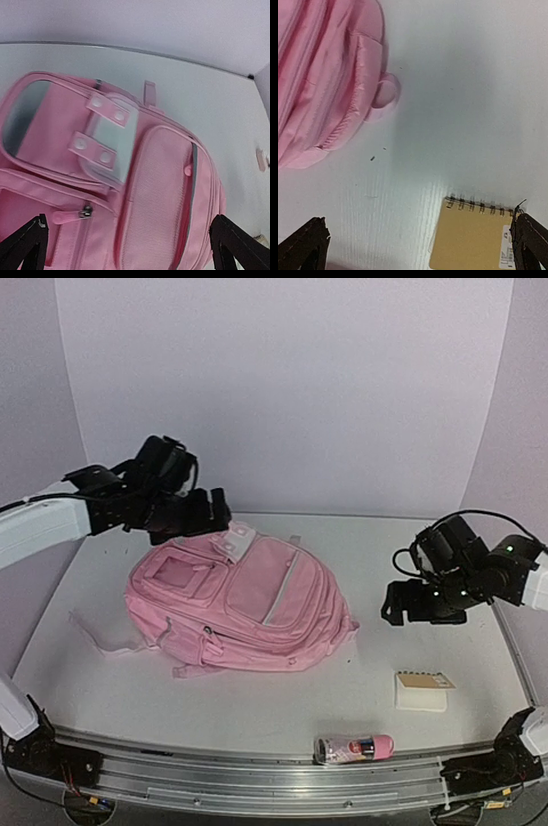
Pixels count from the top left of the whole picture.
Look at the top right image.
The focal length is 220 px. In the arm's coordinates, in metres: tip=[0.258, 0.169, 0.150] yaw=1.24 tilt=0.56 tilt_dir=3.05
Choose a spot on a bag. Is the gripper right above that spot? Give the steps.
Bag: at (285, 63)
Where the gripper would land: (438, 177)
Gap right in the picture ≈ -0.142 m
Gap up in the picture ≈ 0.118 m
Picture right, in the arm's axes = (cos(yaw), sin(yaw)) = (cos(1.24), sin(1.24)) = (0.325, 0.946)
Picture up, in the arm's axes = (-sin(yaw), cos(yaw)) = (-0.946, 0.325)
Move = gap right * picture right + gap up * picture up = -0.142 * (0.325, 0.946) + 0.118 * (-0.946, 0.325) = (-0.158, -0.096) m
Target = tip + move = (0.258, 0.169) + (-0.158, -0.096) = (0.100, 0.073) m
Length of the move = sqrt((-0.158)^2 + (-0.096)^2) = 0.185 m
Lined up (within 0.02 m)? 0.185 >= 0.02, so no
